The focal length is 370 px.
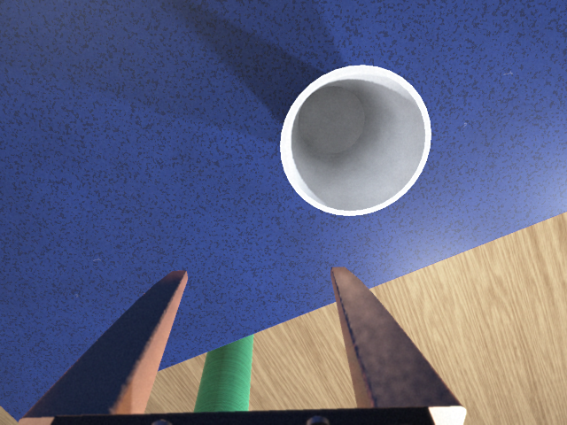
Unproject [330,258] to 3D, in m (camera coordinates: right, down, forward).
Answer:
(0.041, 0.041, 0.325)

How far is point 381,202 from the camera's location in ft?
0.682

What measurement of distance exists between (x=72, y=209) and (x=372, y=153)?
24.3 cm

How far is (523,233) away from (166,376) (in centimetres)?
148.6

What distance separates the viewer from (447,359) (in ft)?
4.986

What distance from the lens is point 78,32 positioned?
0.251 metres

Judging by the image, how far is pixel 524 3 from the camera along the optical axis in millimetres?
252

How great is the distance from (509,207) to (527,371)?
165.4 cm

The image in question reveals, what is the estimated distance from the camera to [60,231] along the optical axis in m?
0.308

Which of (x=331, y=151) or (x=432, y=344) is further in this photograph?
(x=432, y=344)

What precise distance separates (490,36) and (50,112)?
12.76 inches

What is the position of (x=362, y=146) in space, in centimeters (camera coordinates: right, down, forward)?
(5.8, -4.8, 26.7)

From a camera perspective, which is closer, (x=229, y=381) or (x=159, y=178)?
(x=159, y=178)

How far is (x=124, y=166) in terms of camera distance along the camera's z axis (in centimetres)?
28.8

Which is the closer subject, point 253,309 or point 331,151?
point 331,151

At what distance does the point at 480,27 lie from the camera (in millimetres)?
257

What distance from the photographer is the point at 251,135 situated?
0.922 ft
